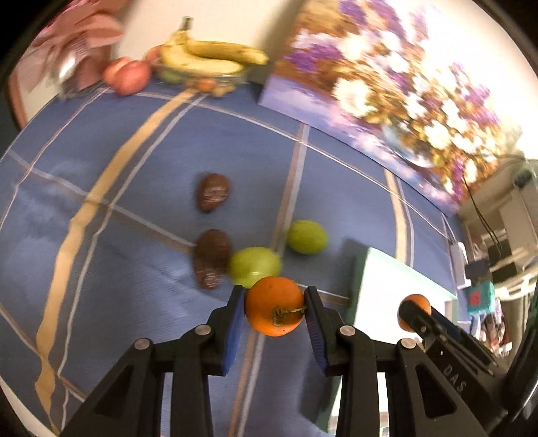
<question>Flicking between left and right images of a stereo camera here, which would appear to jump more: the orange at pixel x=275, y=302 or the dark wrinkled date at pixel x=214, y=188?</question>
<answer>the orange</answer>
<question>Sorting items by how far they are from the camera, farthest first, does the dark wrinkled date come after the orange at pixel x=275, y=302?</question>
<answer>no</answer>
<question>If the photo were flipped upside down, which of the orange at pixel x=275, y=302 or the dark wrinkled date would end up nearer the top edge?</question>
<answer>the orange</answer>
